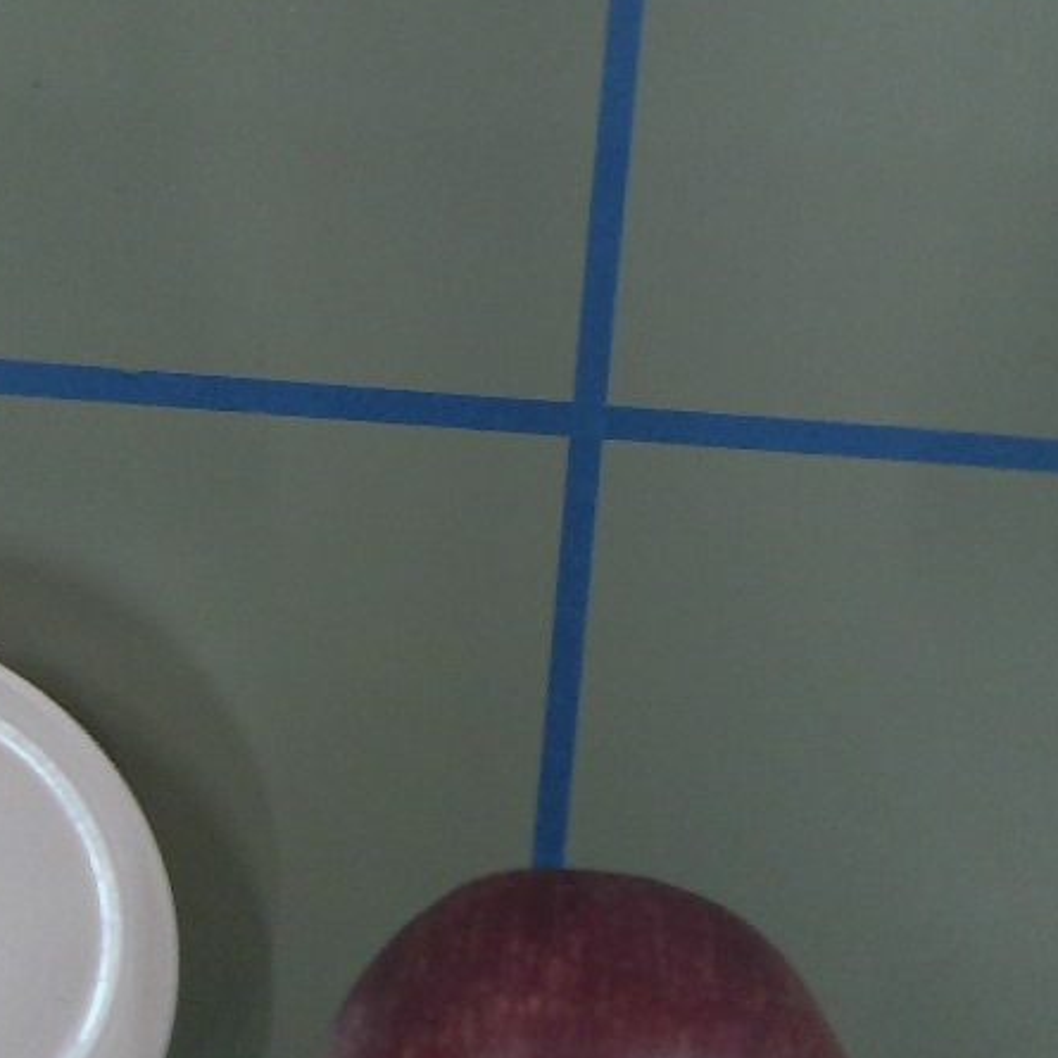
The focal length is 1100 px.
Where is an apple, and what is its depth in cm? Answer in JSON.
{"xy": [543, 990], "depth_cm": 16.8}
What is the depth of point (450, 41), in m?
0.317
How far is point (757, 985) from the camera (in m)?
0.178
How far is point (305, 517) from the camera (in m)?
0.329
